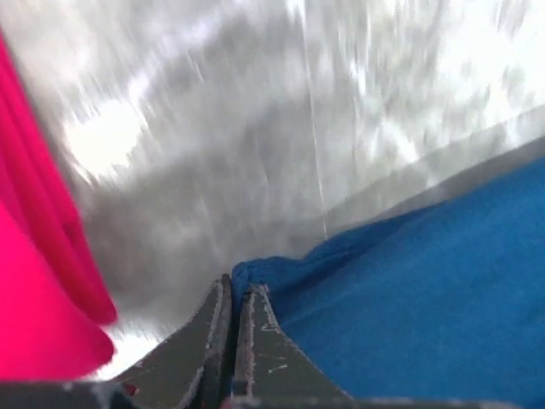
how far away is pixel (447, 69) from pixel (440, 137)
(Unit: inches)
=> roughly 0.8 in
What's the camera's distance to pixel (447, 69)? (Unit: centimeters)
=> Depth: 17.1 cm.
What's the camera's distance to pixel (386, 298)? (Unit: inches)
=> Maybe 7.0 in.
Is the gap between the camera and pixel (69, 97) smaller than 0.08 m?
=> no
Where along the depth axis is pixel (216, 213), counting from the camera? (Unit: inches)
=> Close to 6.5 in.
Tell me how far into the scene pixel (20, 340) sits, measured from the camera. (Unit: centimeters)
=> It's 11.4 cm away.
